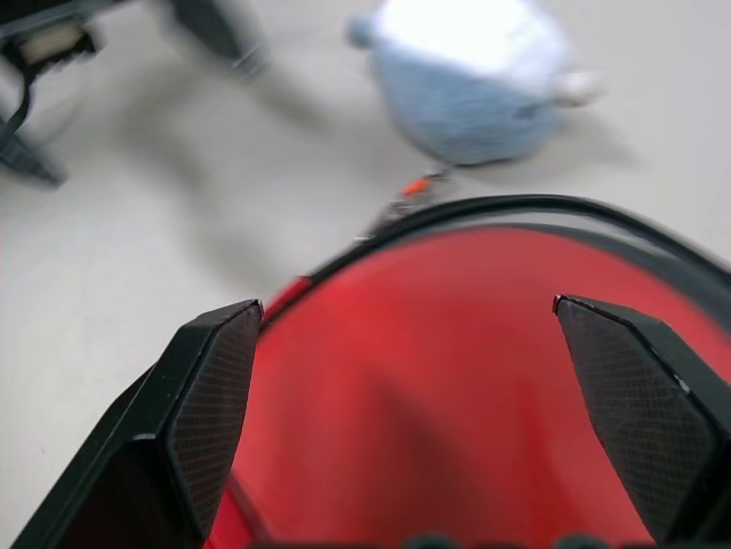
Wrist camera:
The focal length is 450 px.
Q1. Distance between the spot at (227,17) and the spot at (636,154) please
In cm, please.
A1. 18.5 cm

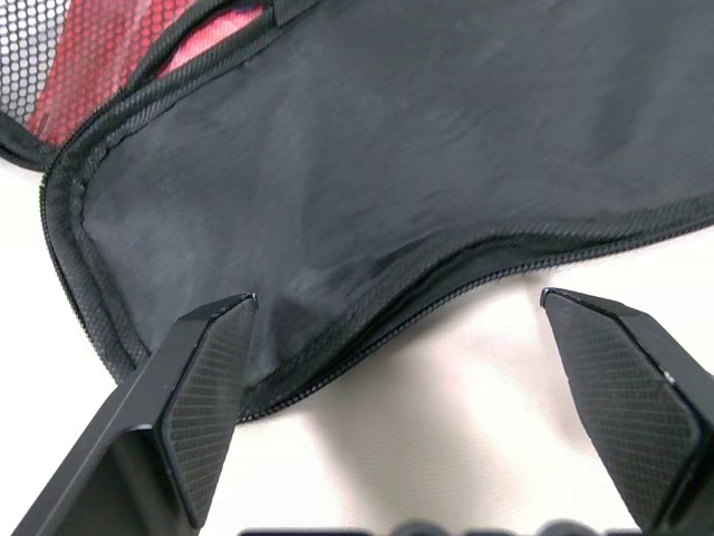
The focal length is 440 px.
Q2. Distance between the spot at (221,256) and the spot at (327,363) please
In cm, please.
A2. 4.8 cm

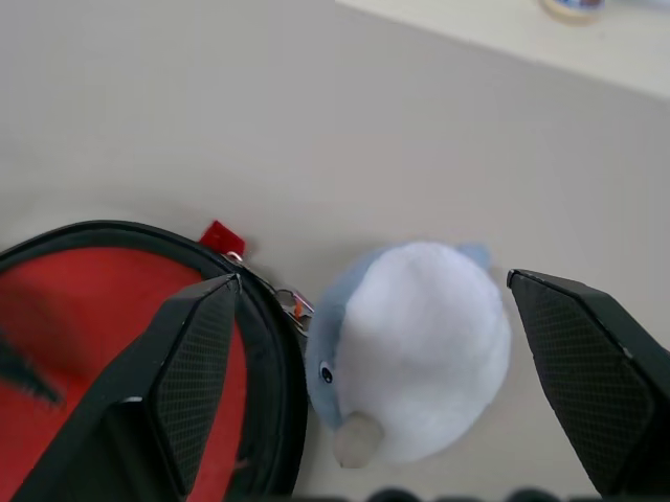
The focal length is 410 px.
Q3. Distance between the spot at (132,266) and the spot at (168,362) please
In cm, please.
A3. 16.0 cm

